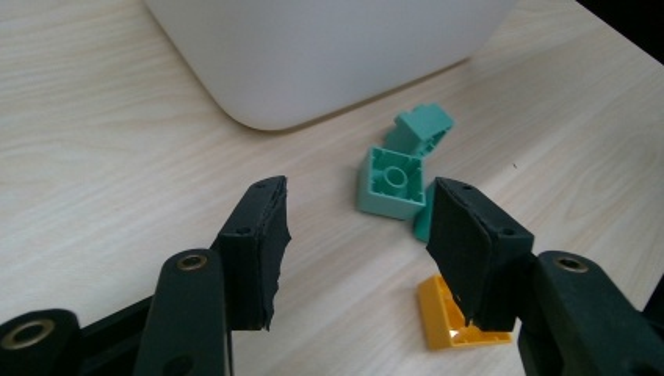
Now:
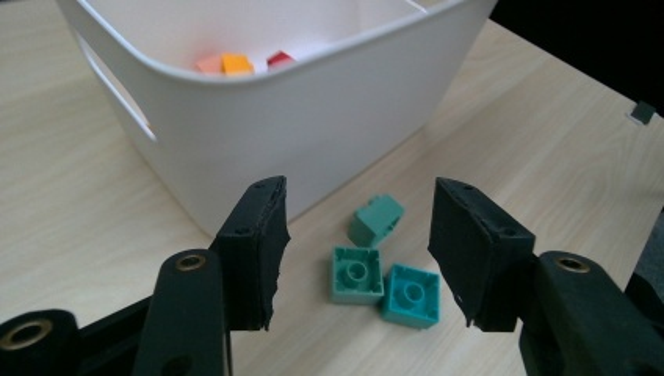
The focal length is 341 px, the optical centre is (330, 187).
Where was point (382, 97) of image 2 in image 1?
out of view
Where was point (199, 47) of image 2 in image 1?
out of view
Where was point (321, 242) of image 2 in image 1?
[351, 149]
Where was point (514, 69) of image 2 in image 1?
[566, 27]
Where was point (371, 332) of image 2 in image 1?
[401, 251]
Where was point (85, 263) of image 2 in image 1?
[72, 121]
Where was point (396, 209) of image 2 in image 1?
[446, 120]
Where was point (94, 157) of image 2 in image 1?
[97, 15]
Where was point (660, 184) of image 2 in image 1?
out of view
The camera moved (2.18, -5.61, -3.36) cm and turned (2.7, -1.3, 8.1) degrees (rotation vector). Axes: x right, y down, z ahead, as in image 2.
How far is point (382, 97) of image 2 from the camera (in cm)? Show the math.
In image 1: out of view, so can't triangulate
Depth by eye ≈ 19.8 cm
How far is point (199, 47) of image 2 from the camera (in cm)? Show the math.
In image 1: out of view, so can't triangulate
Depth by eye ≈ 29.0 cm
